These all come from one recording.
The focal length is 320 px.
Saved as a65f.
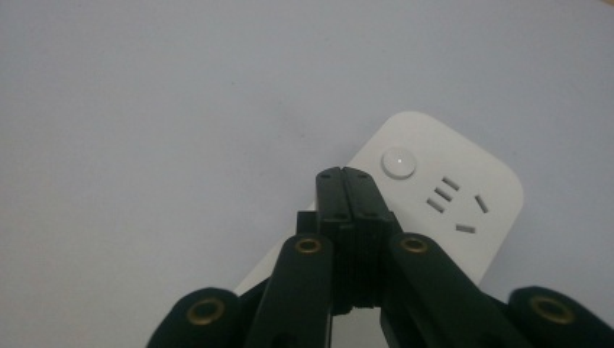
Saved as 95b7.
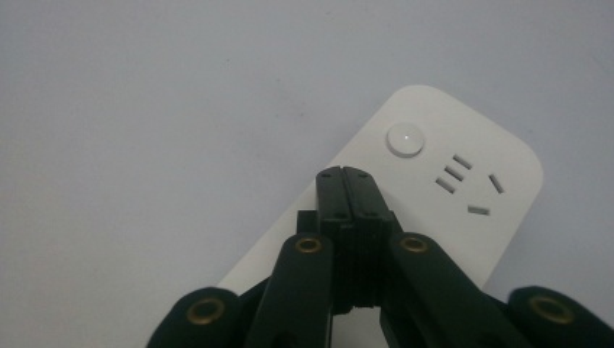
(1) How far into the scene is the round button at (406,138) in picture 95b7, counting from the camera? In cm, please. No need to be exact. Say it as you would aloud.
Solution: twelve centimetres
